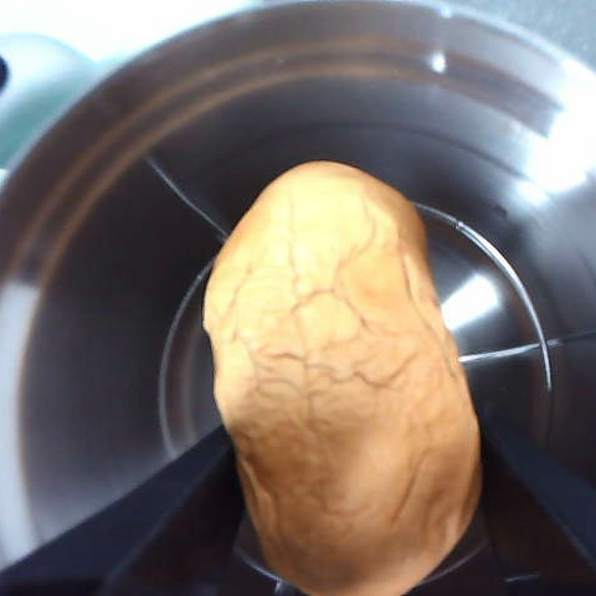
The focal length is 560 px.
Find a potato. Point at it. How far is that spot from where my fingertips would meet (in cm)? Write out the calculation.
Where the fingertips would meet: pixel (364, 430), depth ~ 12.3 cm
Potato: pixel (345, 409), depth ~ 9.3 cm
Ahead = object depth - fingertip depth = 9.3 - 12.3 = -3.0 cm
Right of the fingertips ~ -0.3 cm
Down from the fingertips ~ -1.1 cm
Total distance = sqrt(ahead**2 + right**2 + down**2) = sqrt((-3.0)**2 + (-0.3)**2 + (-1.1)**2) = 3.2 cm
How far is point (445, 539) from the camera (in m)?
0.097
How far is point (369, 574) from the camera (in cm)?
9.3
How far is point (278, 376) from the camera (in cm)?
9.5
